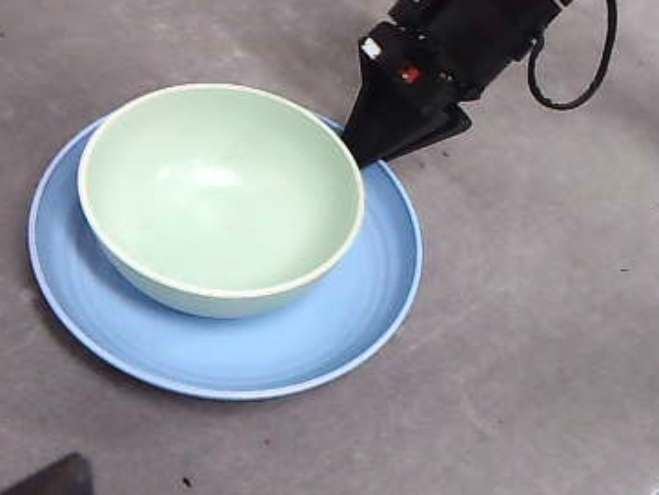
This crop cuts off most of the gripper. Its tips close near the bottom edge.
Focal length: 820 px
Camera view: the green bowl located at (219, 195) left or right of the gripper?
left
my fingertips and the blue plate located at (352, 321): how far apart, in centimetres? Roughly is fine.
33 cm, roughly.
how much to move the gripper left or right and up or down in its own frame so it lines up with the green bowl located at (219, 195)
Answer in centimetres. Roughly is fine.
Move 11 cm left and 5 cm down.
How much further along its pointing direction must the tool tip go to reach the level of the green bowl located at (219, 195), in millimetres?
Still 358 mm.
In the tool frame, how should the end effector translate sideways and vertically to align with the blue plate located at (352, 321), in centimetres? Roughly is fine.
Go 3 cm left and 11 cm down.
